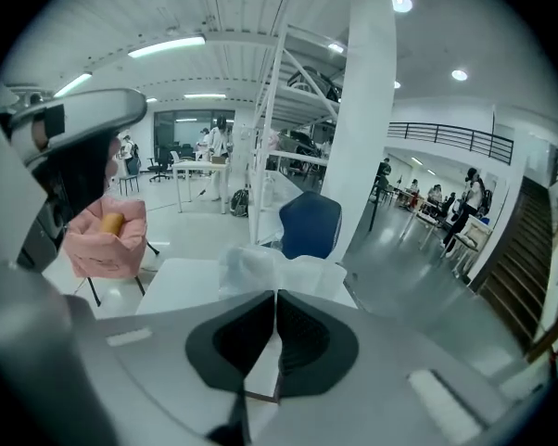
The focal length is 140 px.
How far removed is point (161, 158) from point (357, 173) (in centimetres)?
537.6

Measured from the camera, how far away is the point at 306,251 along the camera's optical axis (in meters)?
0.727

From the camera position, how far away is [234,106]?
3987mm

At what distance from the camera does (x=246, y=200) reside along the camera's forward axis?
2.070m

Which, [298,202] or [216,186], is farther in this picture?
[216,186]

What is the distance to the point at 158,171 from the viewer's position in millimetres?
3573

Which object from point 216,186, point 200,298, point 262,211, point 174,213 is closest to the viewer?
point 200,298

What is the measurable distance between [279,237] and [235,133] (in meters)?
5.247

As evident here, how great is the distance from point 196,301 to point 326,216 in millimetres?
686

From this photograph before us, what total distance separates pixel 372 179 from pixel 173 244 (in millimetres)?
1978

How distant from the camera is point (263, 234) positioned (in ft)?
3.695

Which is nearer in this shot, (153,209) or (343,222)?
(343,222)

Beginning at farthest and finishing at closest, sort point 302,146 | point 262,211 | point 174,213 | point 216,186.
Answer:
point 216,186 → point 174,213 → point 302,146 → point 262,211

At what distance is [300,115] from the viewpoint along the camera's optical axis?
120.6 centimetres

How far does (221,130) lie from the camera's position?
214.6 cm

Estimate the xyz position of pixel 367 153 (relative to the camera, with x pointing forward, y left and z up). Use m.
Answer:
(0.693, -0.519, 0.409)

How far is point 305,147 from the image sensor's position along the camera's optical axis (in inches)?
49.21

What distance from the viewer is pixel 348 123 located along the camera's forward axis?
68.0 centimetres

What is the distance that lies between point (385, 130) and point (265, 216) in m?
0.990

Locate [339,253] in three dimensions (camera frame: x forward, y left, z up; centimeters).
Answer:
(98.9, -45.6, -23.0)

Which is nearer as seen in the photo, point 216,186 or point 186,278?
point 186,278

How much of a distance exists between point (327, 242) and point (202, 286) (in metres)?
0.587

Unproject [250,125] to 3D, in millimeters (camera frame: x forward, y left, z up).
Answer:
(4371, 1008, 3483)
